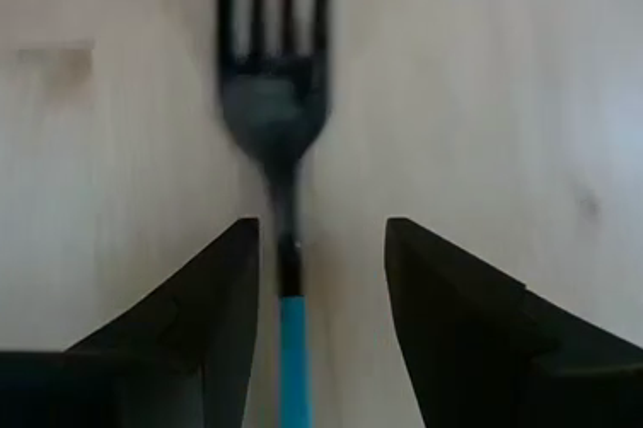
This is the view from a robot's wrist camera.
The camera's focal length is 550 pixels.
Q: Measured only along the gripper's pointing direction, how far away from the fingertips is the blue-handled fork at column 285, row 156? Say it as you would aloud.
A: Fourteen millimetres.
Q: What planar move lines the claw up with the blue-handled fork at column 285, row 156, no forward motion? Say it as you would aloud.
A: Left: seven millimetres, up: thirteen millimetres.
